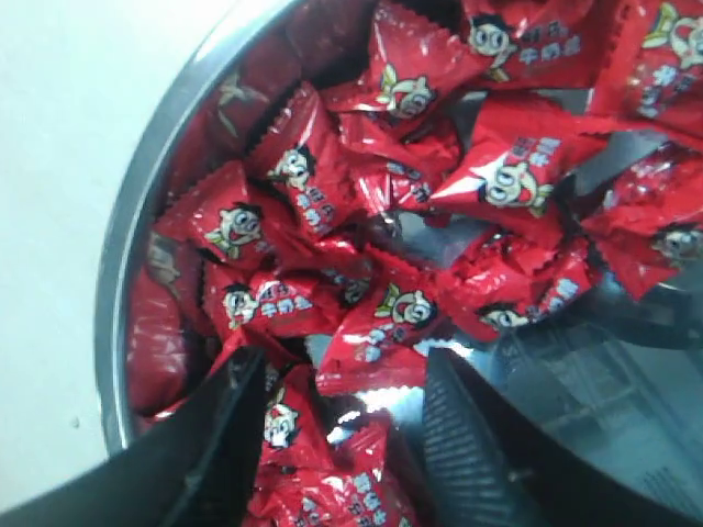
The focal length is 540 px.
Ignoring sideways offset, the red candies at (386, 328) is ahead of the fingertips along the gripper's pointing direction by 1.6 cm.
